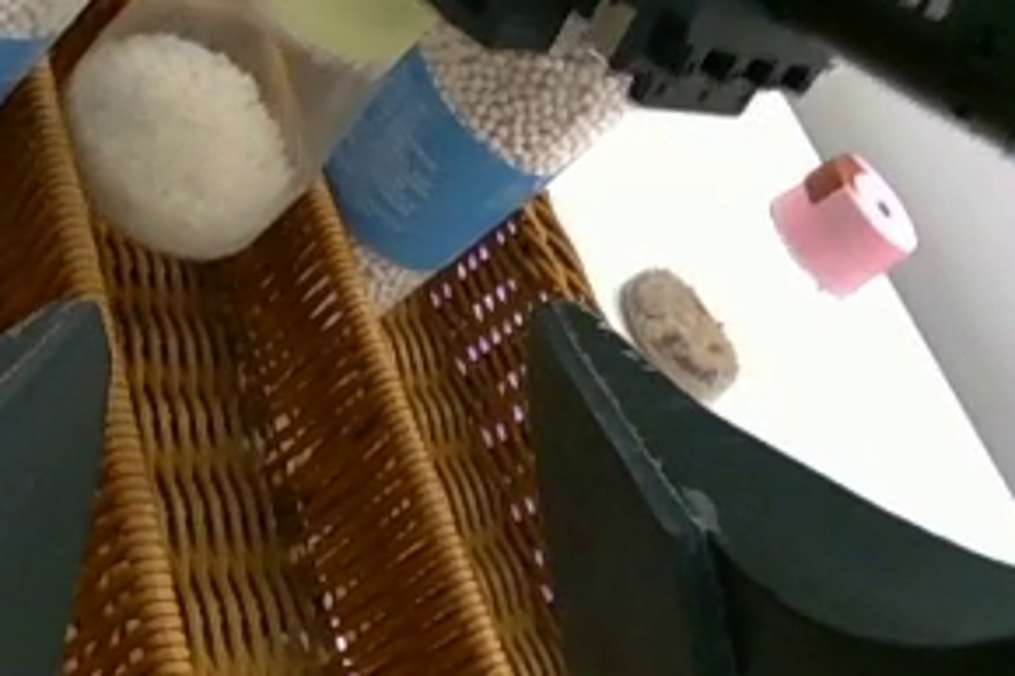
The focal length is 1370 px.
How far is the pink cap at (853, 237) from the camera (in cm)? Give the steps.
Real size ≈ 4.5 cm
Edges: (808, 179), (881, 273)
Size in pixels = sqrt((881 - 808)^2 + (273 - 179)^2) = 119 px
Distance = focal length * real size / size in pixels = 1370 * 4.5 / 119 = 51.8 cm
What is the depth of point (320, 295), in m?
0.365
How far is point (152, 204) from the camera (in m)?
0.322
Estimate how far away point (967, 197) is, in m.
0.841
